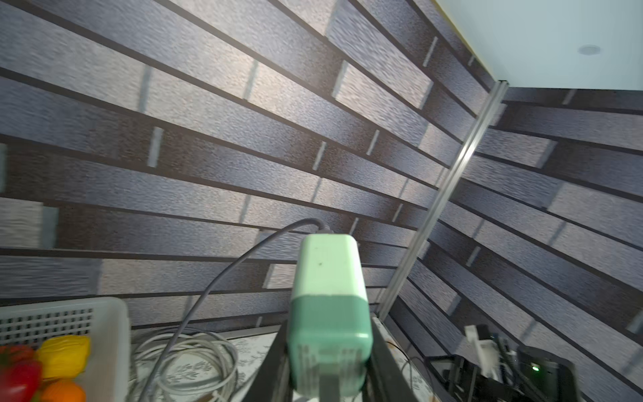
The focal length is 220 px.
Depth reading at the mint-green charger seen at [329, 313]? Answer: about 71 millimetres
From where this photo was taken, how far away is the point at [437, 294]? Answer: about 834 millimetres
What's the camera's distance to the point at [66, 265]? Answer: about 408 millimetres
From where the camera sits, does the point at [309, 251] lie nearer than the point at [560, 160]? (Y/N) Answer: Y
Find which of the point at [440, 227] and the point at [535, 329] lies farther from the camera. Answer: the point at [440, 227]
